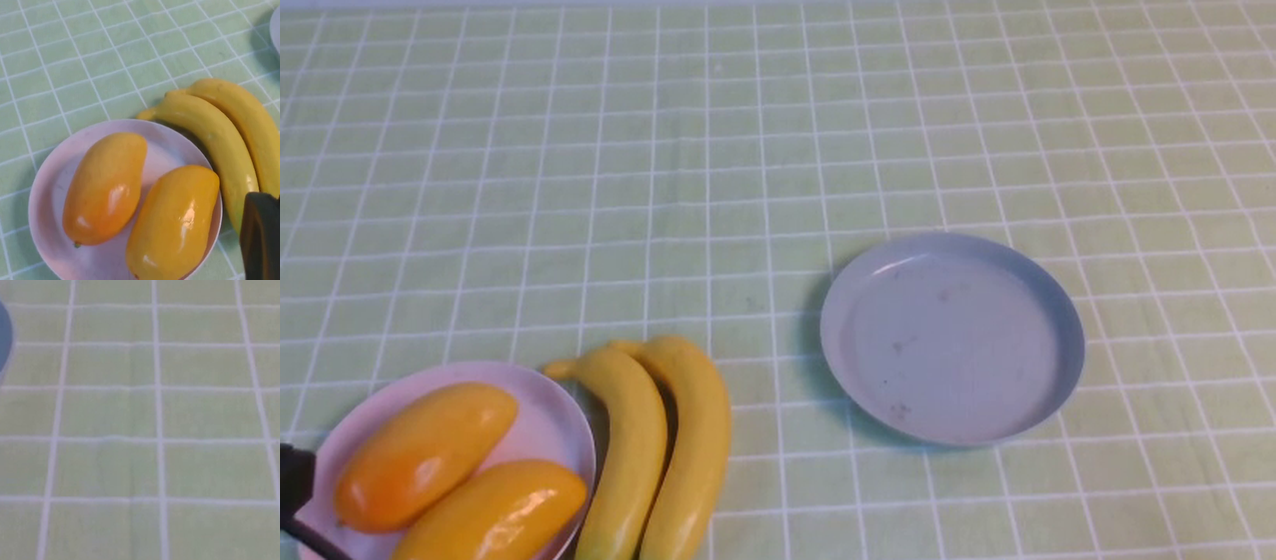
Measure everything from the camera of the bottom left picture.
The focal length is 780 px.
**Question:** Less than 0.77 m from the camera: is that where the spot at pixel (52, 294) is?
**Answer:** Yes.

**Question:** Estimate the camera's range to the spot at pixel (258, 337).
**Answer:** ~0.447 m.

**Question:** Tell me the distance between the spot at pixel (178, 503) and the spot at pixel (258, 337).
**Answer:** ~0.143 m.

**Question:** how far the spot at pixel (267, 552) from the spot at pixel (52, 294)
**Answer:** ~0.235 m.

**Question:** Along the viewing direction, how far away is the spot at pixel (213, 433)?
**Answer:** ~0.378 m.

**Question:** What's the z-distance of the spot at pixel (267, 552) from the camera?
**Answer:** ~0.319 m.

